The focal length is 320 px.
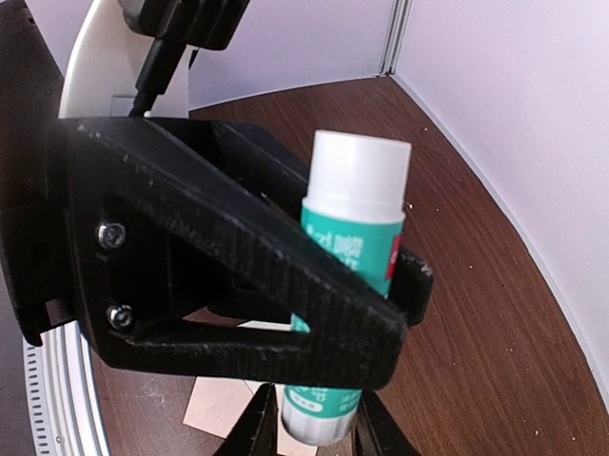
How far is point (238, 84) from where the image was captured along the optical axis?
2.153 ft

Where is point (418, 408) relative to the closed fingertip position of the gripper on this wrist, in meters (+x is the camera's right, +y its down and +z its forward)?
(0.134, 0.174, 0.251)

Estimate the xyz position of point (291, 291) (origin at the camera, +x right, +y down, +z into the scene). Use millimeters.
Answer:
(-3, 10, 50)

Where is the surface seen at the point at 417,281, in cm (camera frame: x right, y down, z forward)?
(2.4, 1.2, 6.8)

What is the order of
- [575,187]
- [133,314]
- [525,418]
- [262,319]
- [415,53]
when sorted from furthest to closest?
[415,53], [575,187], [525,418], [262,319], [133,314]

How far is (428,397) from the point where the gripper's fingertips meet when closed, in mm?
341

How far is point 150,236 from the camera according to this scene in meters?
0.069

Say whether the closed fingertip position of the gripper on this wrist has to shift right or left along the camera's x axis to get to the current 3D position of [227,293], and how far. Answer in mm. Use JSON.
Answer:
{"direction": "left", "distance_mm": 28}

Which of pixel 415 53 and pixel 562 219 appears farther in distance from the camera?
pixel 415 53

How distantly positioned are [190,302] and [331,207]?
2.39 inches

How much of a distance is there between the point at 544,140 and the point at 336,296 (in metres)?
0.557

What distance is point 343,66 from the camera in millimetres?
726

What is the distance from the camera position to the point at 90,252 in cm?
6.0

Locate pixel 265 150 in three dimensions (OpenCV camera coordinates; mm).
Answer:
(-12, -22, 91)

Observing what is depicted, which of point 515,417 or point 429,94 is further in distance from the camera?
point 429,94

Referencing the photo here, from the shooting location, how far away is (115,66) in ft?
0.269

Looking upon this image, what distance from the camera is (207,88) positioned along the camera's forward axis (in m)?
0.625

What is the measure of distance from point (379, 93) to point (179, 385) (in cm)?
67.6

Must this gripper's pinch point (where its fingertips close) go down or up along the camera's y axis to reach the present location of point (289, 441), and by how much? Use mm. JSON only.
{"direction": "down", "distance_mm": 195}

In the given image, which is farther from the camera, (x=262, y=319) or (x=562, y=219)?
(x=562, y=219)

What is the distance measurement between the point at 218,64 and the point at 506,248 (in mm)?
655

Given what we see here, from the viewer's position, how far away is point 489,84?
1.625 ft

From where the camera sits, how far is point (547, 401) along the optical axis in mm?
338

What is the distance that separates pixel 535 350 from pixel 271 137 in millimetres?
501

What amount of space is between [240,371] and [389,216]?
4.2 centimetres

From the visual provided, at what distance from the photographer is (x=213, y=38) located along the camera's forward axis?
8.1 centimetres

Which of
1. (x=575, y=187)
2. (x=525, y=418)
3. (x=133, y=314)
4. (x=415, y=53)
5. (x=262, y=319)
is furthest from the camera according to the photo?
(x=415, y=53)
